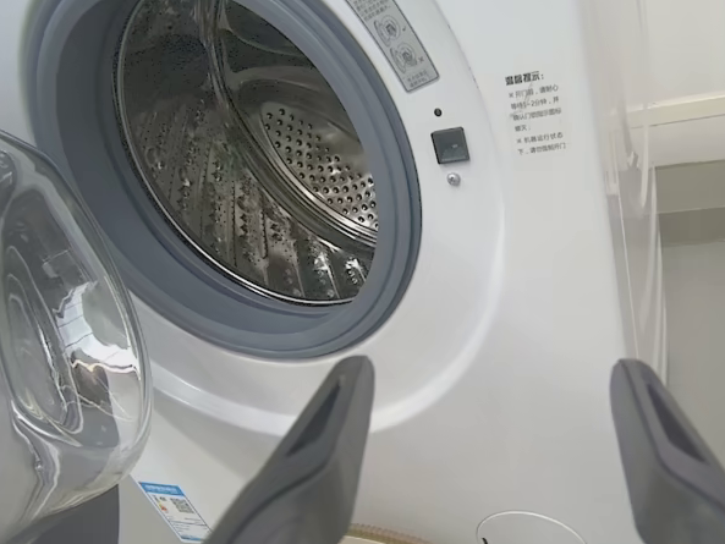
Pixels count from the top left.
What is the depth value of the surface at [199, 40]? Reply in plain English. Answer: I'd estimate 687 millimeters.
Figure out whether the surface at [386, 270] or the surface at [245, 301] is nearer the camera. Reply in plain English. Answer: The surface at [386, 270] sits closer.
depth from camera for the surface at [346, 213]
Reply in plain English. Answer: That's 743 millimeters.
